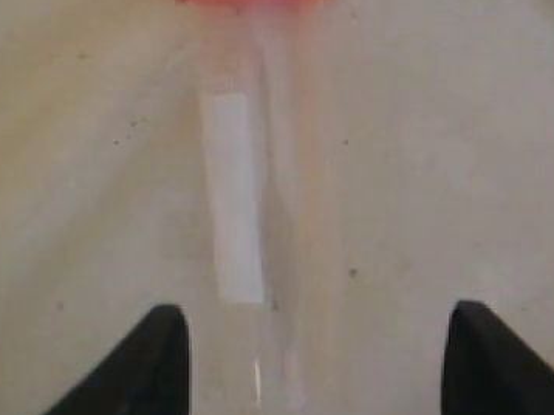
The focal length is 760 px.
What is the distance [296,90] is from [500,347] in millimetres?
93

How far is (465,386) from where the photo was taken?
0.334ft

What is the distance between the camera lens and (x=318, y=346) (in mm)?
185

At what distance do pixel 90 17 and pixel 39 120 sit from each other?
2.7cm

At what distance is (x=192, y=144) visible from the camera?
0.18 metres

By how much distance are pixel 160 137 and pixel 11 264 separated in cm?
4.7

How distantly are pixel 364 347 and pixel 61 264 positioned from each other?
76 millimetres

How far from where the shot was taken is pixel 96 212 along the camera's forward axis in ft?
0.61

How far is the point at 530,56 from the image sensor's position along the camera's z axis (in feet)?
0.57

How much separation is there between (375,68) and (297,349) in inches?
2.73

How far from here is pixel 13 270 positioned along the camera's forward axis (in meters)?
0.19

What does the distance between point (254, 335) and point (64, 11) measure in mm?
88

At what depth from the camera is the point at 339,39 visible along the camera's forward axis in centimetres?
17.6

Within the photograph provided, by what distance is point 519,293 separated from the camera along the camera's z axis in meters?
0.18

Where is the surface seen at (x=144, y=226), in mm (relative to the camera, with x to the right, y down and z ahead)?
(-32, 5, 186)

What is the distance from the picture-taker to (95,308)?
0.622ft

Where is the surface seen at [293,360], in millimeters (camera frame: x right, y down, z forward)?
(4, 36, 186)

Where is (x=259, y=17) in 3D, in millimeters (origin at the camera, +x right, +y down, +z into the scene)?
(-4, -45, 178)
